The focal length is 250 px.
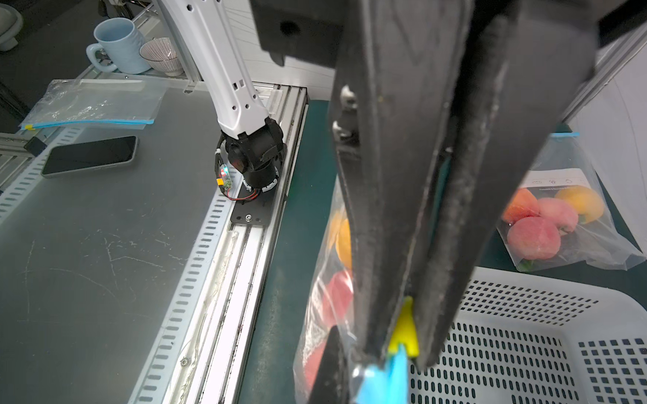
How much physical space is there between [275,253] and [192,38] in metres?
0.317

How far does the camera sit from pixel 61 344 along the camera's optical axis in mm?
381

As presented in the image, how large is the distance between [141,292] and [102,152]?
1.088 ft

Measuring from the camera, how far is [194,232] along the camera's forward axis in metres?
0.474

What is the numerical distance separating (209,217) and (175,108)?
0.335 m

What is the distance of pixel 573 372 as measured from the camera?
0.350m

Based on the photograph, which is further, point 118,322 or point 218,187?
point 218,187

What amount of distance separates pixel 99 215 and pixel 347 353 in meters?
0.590

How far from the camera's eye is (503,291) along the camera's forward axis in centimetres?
32.8

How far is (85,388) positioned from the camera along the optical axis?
1.162 ft

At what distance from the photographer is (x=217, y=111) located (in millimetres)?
366

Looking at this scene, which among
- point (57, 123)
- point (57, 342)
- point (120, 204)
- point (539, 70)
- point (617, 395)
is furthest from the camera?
point (57, 123)

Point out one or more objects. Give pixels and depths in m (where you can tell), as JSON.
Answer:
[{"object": "yellow zipper slider", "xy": [403, 329]}, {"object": "white perforated basket", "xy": [552, 347], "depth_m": 0.365}]

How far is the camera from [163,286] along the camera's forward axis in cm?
42.3

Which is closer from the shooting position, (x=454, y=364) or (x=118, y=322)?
(x=454, y=364)

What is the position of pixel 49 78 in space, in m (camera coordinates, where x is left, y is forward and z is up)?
(0.720, 0.707, 0.304)

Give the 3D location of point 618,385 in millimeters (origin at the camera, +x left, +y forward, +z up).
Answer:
(-395, 304, -231)

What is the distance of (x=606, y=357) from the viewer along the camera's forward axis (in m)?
0.319
